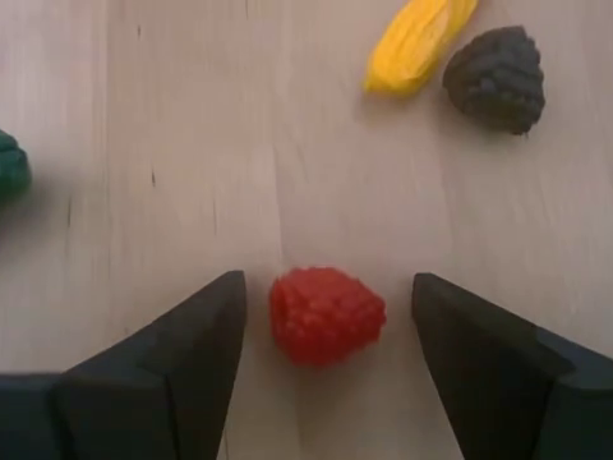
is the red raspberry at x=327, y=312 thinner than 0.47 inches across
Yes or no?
no
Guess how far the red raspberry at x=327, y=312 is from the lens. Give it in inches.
3.7 inches
